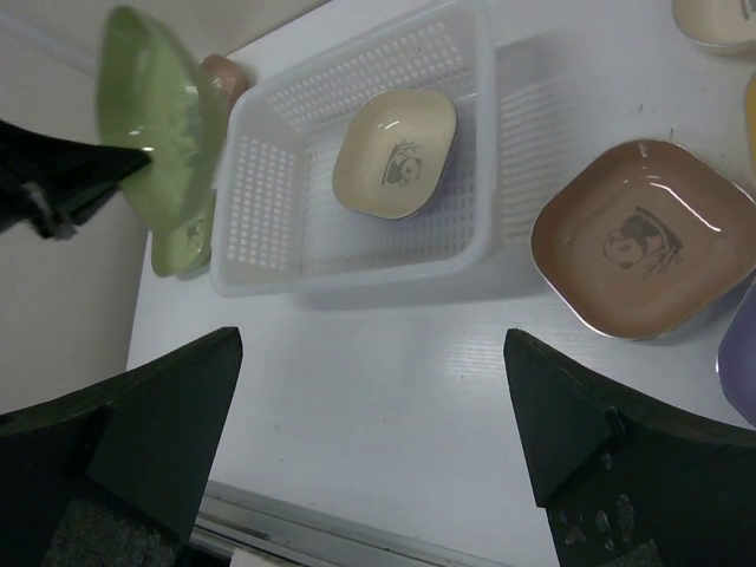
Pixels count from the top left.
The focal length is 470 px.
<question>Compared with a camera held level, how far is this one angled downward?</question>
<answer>53 deg.</answer>
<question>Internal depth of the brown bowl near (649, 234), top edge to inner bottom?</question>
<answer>0.029 m.</answer>
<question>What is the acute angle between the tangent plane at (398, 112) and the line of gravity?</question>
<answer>45 deg.</answer>
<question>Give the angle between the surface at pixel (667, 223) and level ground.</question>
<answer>1 deg.</answer>
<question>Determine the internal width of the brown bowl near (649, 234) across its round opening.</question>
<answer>0.146 m.</answer>
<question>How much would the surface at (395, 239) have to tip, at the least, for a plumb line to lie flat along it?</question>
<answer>89 deg.</answer>
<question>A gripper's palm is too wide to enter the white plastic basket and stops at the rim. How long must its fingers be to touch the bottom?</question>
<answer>0.103 m.</answer>
